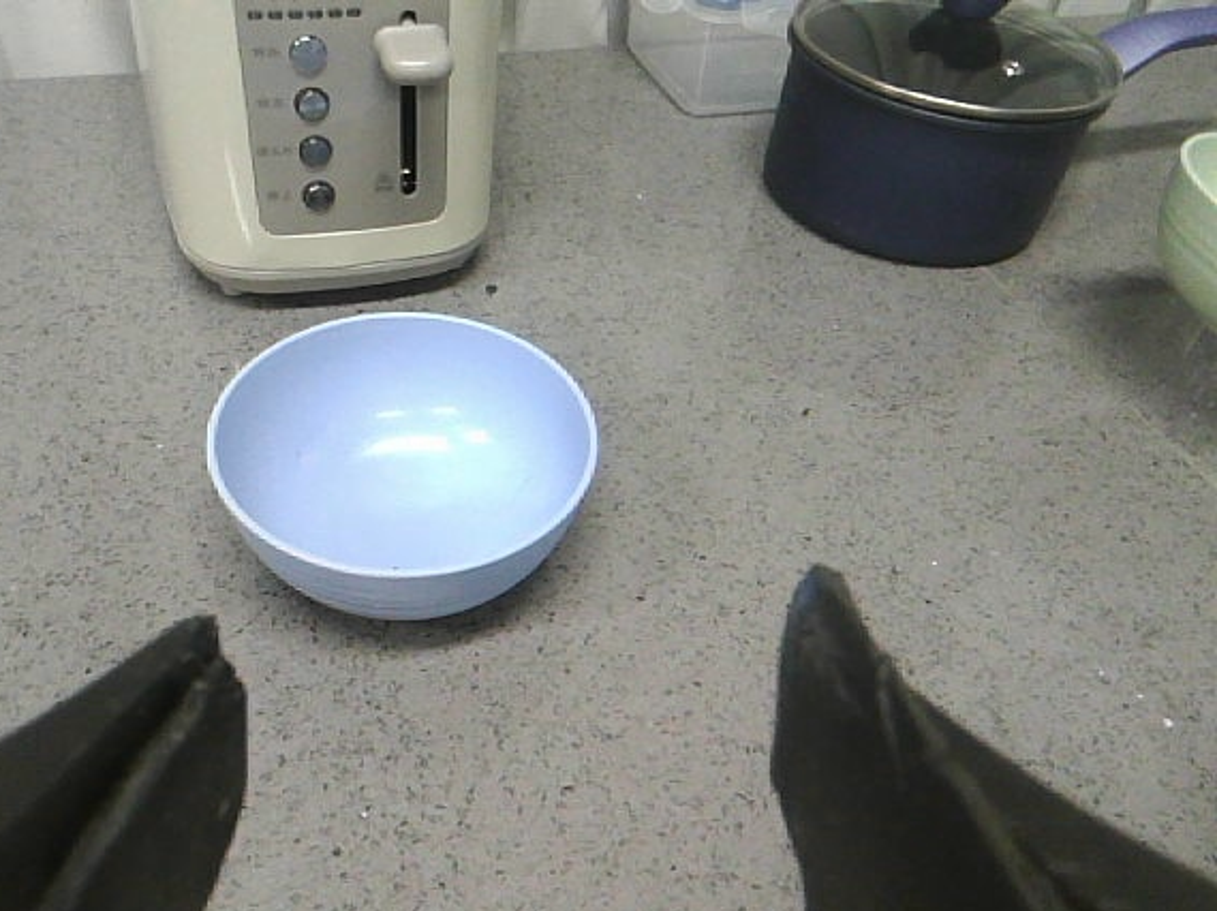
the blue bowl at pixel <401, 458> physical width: 126 mm
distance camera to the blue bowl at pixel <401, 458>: 408 mm
